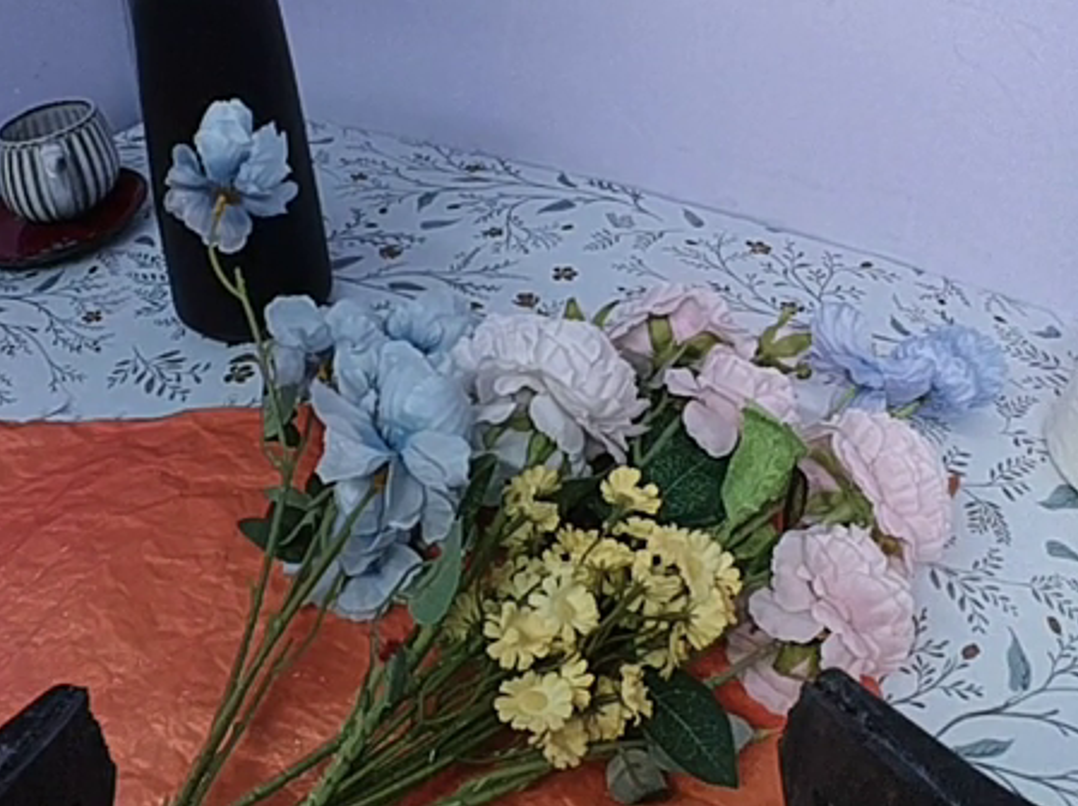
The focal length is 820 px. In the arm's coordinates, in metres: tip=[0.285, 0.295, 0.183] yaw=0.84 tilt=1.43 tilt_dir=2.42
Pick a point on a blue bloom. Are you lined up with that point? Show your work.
Blue bloom: pixel (226, 183)
Going straight down, the gripper lands: below the image
Error right in the image ≈ -0.102 m
Error up in the image ≈ 0.301 m
Image right, in the arm's axes = (cos(yaw), sin(yaw)) = (cos(0.84), sin(0.84)) = (0.667, 0.745)
Image up, in the arm's axes = (-sin(yaw), cos(yaw)) = (-0.745, 0.667)
Move = error right × image right + error up × image up = -0.102 × (0.667, 0.745) + 0.301 × (-0.745, 0.667) = (-0.292, 0.125) m
Goal = tip + move = (0.285, 0.295) + (-0.292, 0.125) = (-0.007, 0.420) m
Distance to move = √((-0.292)² + 0.125²) = 0.318 m
Lined up (within 0.02 m)? 0.318 ≥ 0.02, so no
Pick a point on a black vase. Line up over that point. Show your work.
Black vase: pixel (210, 39)
Going straight down, the gripper lands: below the image
Error right in the image ≈ -0.109 m
Error up in the image ≈ 0.336 m
Image right, in the arm's axes = (cos(yaw), sin(yaw)) = (cos(0.84), sin(0.84)) = (0.667, 0.745)
Image up, in the arm's axes = (-sin(yaw), cos(yaw)) = (-0.745, 0.667)
Move = error right × image right + error up × image up = -0.109 × (0.667, 0.745) + 0.336 × (-0.745, 0.667) = (-0.323, 0.143) m
Goal = tip + move = (0.285, 0.295) + (-0.323, 0.143) = (-0.038, 0.438) m
Distance to move = √((-0.323)² + 0.143²) = 0.353 m
Lined up already (within 0.02 m)? 0.353 ≥ 0.02, so no
